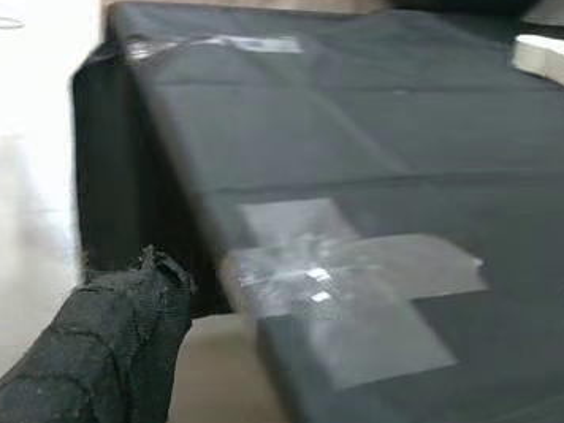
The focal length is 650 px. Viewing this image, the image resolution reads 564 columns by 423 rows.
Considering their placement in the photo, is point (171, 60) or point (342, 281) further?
point (171, 60)

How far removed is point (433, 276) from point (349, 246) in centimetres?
4.8

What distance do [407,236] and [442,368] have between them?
11.1 centimetres

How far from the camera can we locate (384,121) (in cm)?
53.3

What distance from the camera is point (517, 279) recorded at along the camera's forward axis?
0.332 metres

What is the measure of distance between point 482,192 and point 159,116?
0.827 feet

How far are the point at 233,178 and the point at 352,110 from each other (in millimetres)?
176

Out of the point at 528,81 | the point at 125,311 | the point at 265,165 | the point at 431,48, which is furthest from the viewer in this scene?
the point at 431,48

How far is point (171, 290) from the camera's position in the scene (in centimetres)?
9.9

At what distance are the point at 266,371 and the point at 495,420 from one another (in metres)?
0.091

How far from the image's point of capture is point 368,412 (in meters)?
0.240

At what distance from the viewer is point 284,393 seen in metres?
0.251

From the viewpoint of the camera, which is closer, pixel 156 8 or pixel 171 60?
pixel 171 60

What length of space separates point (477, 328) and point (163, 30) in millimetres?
545

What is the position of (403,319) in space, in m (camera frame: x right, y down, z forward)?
(0.056, 0.049, 0.293)

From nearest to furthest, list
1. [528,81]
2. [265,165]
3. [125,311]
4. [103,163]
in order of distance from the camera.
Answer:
[125,311] < [265,165] < [528,81] < [103,163]

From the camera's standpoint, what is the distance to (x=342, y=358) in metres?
0.267

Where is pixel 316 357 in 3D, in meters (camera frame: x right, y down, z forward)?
(0.014, 0.060, 0.267)

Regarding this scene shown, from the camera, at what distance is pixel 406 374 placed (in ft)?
0.851

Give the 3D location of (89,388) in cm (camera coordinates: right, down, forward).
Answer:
(-2.0, 1.9, 7.1)

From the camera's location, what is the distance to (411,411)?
9.52 inches

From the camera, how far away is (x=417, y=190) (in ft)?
1.377

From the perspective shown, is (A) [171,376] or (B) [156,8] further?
(B) [156,8]
